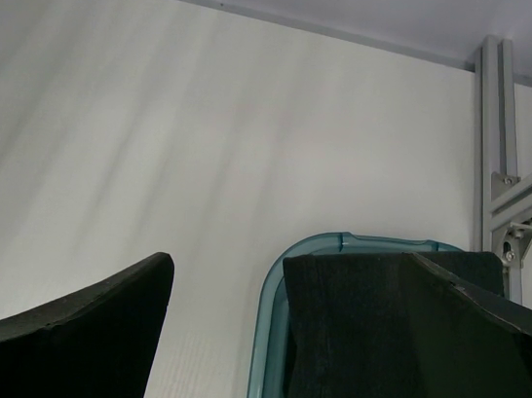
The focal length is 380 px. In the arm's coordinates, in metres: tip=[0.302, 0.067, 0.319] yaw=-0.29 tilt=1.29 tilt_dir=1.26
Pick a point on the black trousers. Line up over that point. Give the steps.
Black trousers: pixel (372, 341)
Where the gripper would land: (269, 328)
Gap right in the picture ≈ 0.088 m
Gap up in the picture ≈ -0.013 m
Picture right, in the arm's axes = (cos(yaw), sin(yaw)) = (cos(-0.29), sin(-0.29)) = (0.958, -0.286)
Picture up, in the arm's axes = (-sin(yaw), cos(yaw)) = (0.286, 0.958)
Move = gap right * picture right + gap up * picture up = 0.088 * (0.958, -0.286) + (-0.013) * (0.286, 0.958) = (0.081, -0.038) m
Goal = tip + move = (0.302, 0.067) + (0.081, -0.038) = (0.383, 0.029) m
Length of the move = sqrt(0.081^2 + (-0.038)^2) = 0.089 m
Lined up before the move (within 0.02 m)? 0.089 >= 0.02, so no
